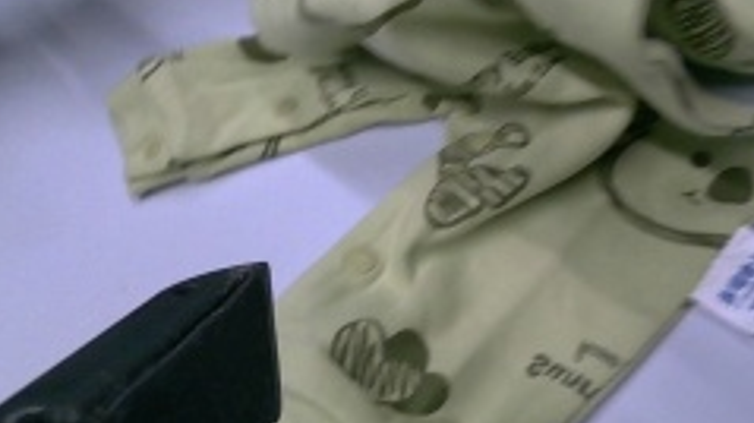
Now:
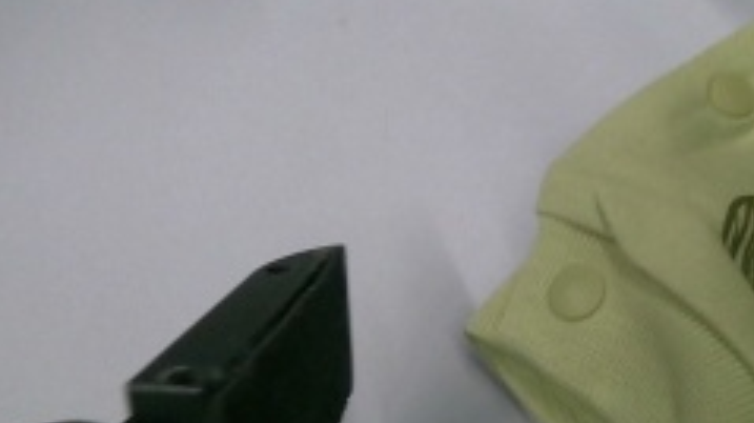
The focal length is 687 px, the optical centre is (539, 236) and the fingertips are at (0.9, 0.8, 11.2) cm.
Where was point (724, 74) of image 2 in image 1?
[354, 248]
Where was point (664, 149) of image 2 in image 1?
[308, 309]
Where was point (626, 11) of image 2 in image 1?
[310, 222]
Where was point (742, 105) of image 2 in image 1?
[369, 264]
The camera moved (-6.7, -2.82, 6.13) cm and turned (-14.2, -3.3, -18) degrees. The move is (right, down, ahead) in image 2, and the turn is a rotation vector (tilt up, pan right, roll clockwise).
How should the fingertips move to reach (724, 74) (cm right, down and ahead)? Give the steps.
Match in image 1: (354, 248)
Lens distortion: small
Without the rotation = (354, 248) rotated by (14.2, 3.3, 18) degrees = (422, 25)
Parallax in x = 422 − 724 = -302 px
Pixels from centre = 422 − 539 = -117 px
Depth = (focal length × move right − pixels from centre × move ahead) / parallax = (687 × (-6.7) − (-117) × 6.13) / (-302) = (-4602.9 − (-717.21)) / (-302) = -3885.69 / (-302) = 12.9 cm
Right of the camera = (x − centre x) × depth / focal length = (724 − 539) × 12.9 / 687 = 3.5 cm
Down from the camera = (y − centre y) × depth / focal length = (74 − 236) × 12.9 / 687 = -3.0 cm
Offset = (right, down, depth) − fingertips = (3.5, -3.0, 12.9) − (0.9, 0.8, 11.2) = (2.6, -3.8, 1.7) cm
Is that point where the fingertips would close? no
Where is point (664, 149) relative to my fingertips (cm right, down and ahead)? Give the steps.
Match in image 1: (308, 309)
Lens distortion: small
Without the rotation = (308, 309) rotated by (14.2, 3.3, 18) degrees = (363, 72)
Parallax in x = 363 − 664 = -301 px
Pixels from centre = 363 − 539 = -176 px
Depth = (focal length × move right − pixels from centre × move ahead) / parallax = (687 × (-6.7) − (-176) × 6.13) / (-301) = (-4602.9 − (-1078.88)) / (-301) = -3524.02 / (-301) = 11.7 cm
Right of the camera = (x − centre x) × depth / focal length = (664 − 539) × 11.7 / 687 = 2.1 cm
Down from the camera = (y − centre y) × depth / focal length = (149 − 236) × 11.7 / 687 = -1.5 cm
Offset = (right, down, depth) − fingertips = (2.1, -1.5, 11.7) − (0.9, 0.8, 11.2) = (1.2, -2.3, 0.5) cm
Is that point where the fingertips would close? no
